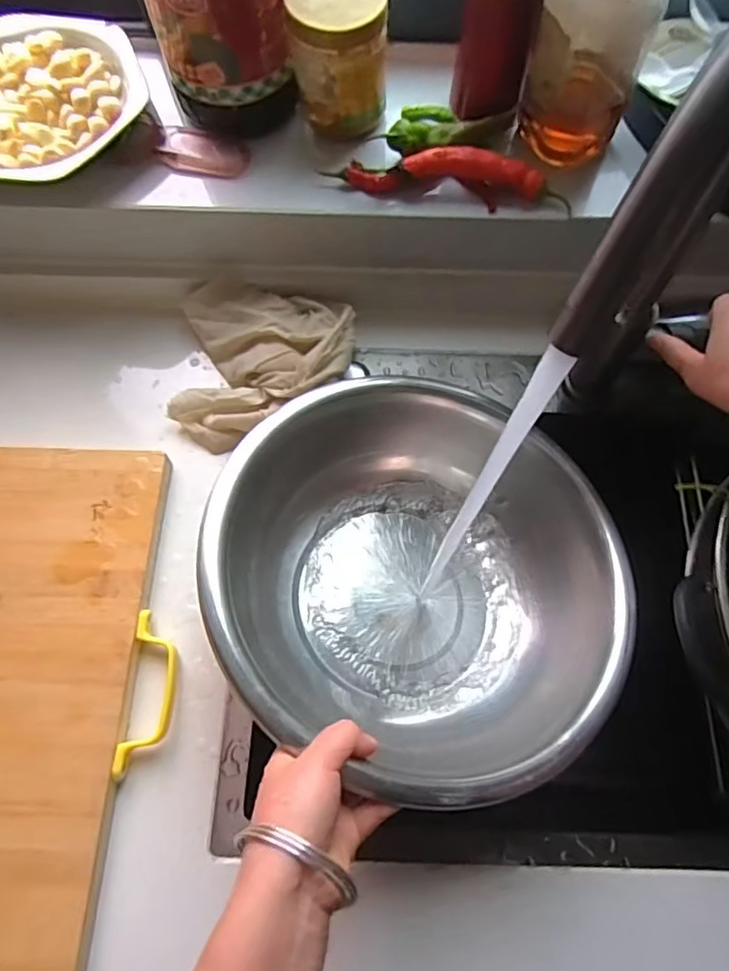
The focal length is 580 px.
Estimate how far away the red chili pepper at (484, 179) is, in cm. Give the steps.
Edges: (405, 158), (569, 210)
Real size ≈ 15.1 cm
Size in the image = √((569 − 405)² + (210 − 158)²) = 172 px
Distance from the camera = focal length × real size ÷ size in the image = 580 × 15.1 ÷ 172 = 50.9 cm
